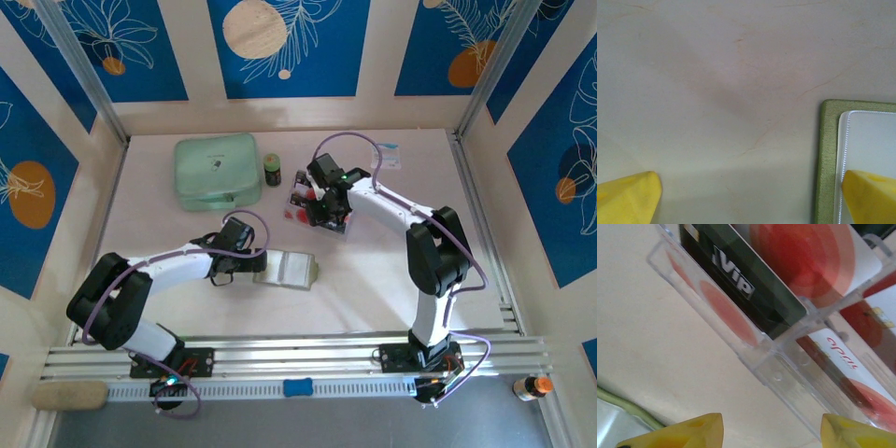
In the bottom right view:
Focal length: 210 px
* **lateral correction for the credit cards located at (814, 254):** Right
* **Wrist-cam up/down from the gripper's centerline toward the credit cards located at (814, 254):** Up
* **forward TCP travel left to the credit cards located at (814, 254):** 2 cm
